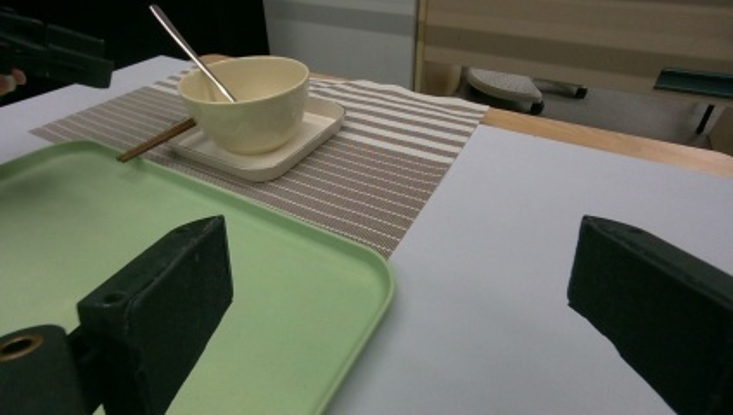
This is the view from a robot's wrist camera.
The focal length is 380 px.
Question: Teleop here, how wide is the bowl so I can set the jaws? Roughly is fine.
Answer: 10 cm.

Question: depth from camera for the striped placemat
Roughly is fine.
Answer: 32 cm.

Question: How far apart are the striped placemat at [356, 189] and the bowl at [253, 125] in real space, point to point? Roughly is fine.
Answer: 10 cm.

